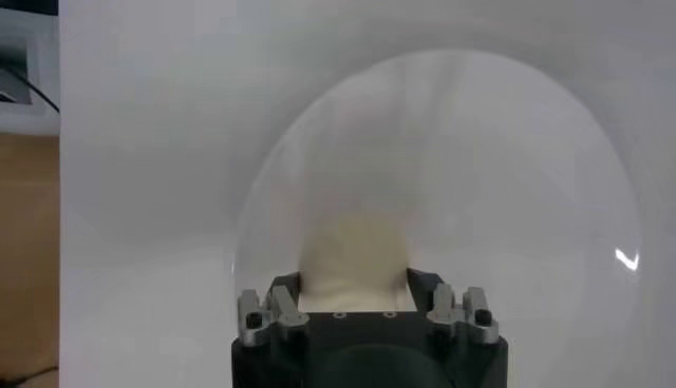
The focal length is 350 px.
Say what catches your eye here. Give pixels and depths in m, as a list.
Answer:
- bun (355, 254): 0.246 m
- plate (474, 158): 0.260 m

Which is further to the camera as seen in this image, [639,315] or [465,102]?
[639,315]

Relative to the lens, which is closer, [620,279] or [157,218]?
[157,218]

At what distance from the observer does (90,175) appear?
0.717 ft

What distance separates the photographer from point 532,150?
0.875ft

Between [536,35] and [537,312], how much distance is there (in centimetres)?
21.9

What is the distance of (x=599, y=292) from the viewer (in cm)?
29.2

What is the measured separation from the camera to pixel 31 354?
85.3cm

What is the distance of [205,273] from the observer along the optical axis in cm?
23.6

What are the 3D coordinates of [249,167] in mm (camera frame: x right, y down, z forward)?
(-61, -23, 235)

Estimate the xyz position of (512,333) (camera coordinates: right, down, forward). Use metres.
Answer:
(0.139, 0.108, 0.280)

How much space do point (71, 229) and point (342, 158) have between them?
18.0 cm

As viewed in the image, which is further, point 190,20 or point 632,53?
point 632,53

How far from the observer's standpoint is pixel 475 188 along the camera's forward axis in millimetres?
263

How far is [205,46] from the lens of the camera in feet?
0.735

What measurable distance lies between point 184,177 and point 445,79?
0.620 feet

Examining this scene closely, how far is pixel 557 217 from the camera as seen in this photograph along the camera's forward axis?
0.277m
